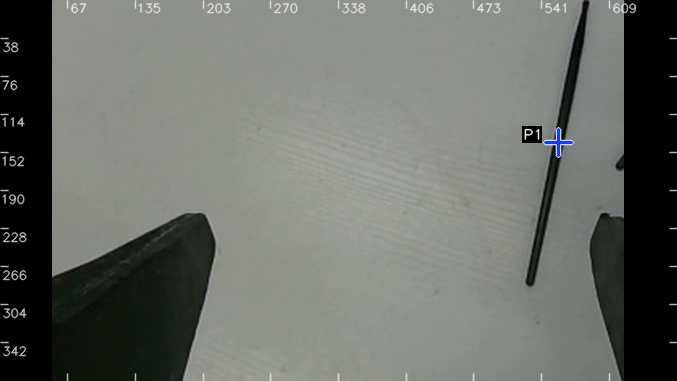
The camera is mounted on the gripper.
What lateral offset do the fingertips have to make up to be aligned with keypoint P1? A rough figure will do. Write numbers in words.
eighty-seven millimetres right
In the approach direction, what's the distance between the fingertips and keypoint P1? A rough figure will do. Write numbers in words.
one hundred forty-four millimetres
